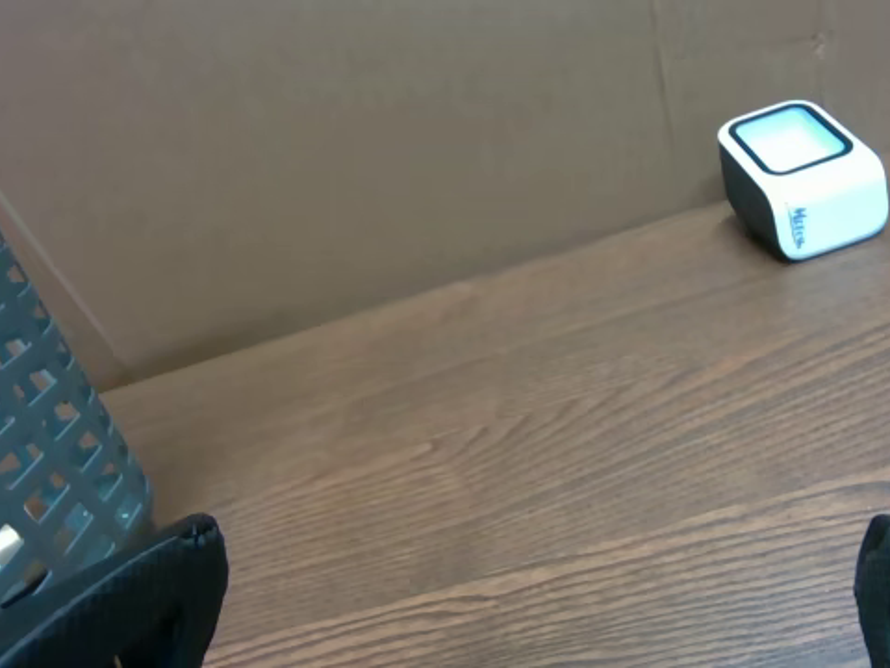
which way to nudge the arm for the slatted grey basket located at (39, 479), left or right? left
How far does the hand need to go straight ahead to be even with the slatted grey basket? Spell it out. sixteen centimetres
